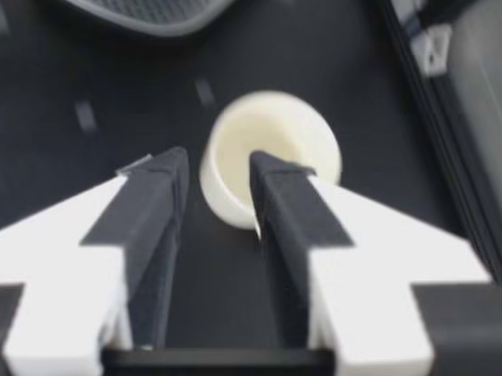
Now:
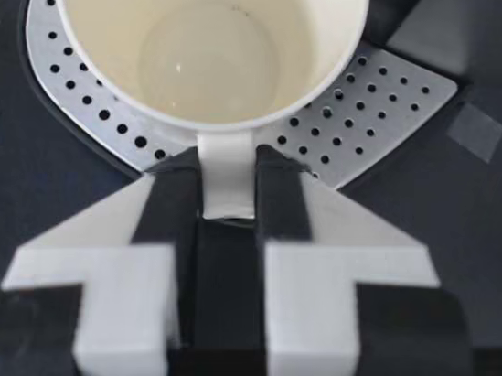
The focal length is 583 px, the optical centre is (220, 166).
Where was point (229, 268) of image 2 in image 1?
[160, 69]
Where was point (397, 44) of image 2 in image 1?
out of view
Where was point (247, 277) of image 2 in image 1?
[171, 72]
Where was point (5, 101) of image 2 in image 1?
out of view
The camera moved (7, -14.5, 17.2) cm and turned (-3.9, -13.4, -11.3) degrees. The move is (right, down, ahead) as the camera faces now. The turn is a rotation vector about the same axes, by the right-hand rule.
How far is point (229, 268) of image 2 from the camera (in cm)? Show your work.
In image 1: (160, 69)
Lens distortion: small
Without the rotation = (160, 69) rotated by (3.9, 13.4, 11.3) degrees = (321, 30)
Parallax in y = 30 - 268 = -238 px
Pixels from centre = 30 - 166 = -136 px
Depth = (focal length · move down - pixels from centre · move ahead) / parallax = (583 · (-14.5) - (-136) · 17.2) / (-238) = (-8453.5 - (-2339.2)) / (-238) = -6114.3 / (-238) = 25.7 cm
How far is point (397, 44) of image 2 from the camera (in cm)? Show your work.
In image 1: out of view, so can't triangulate
Depth by eye ≈ 23.3 cm
